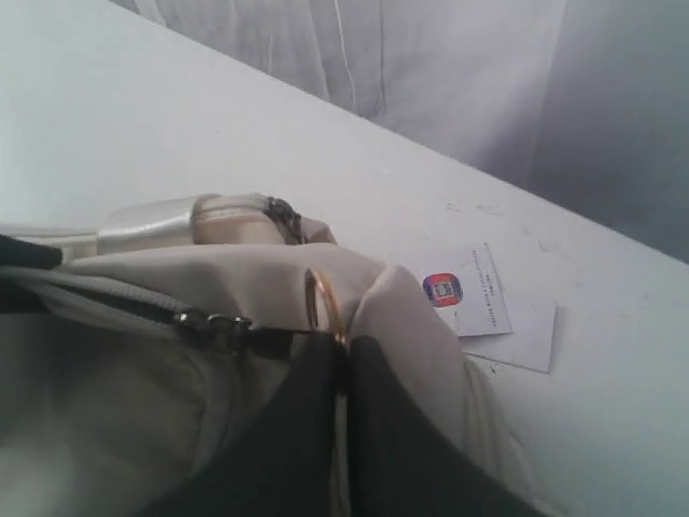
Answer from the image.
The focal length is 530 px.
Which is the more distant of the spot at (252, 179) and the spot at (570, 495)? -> the spot at (252, 179)
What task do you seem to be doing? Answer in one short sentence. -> I seem to be working the zipper on a beige bag.
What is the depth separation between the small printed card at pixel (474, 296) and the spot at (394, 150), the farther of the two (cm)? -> 8.0cm
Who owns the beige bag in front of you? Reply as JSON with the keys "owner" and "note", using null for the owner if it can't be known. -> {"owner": null, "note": "The photo doesn't show who owns the bag, so I can't tell."}
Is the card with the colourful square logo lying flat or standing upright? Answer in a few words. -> Lying flat on the surface.
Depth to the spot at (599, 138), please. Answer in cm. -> 40.8cm
